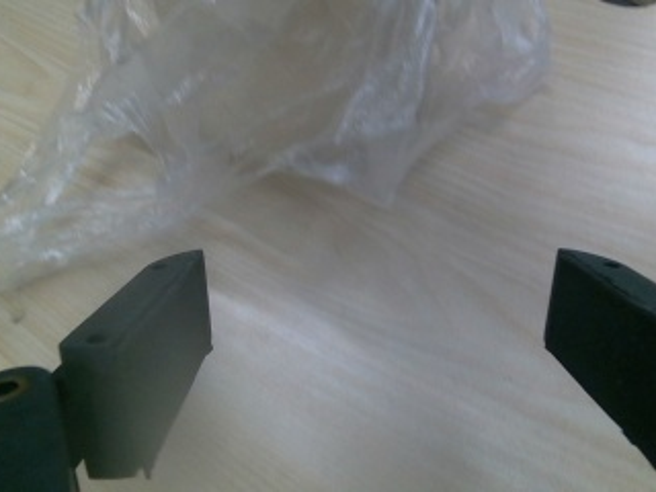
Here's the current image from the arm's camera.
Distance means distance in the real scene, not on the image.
The point at (595,353) lies at a distance from the point at (513,58) of about 20.0 centimetres.
From the lens, the point at (85,363) is about 6.3 centimetres away.
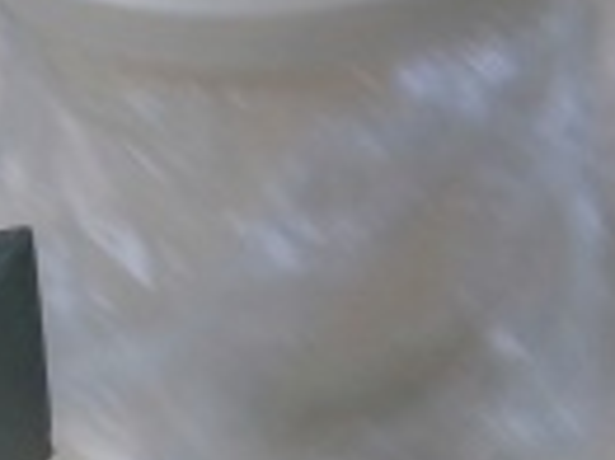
The point at (124,438) lies at a distance from the point at (556,368) of about 11.5 centimetres.
From the lens, the point at (58,86) is about 20.1 centimetres away.
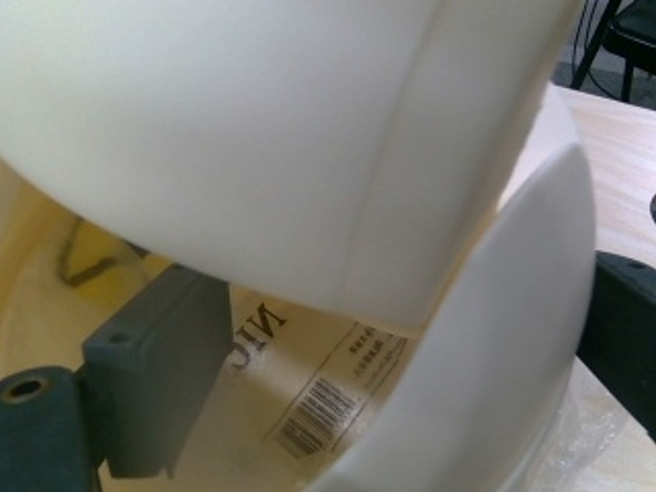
The point at (329,447) lies at a distance from the point at (216,345) of about 13.1 centimetres.
From the lens, the point at (240,413) is about 21.6 centimetres away.
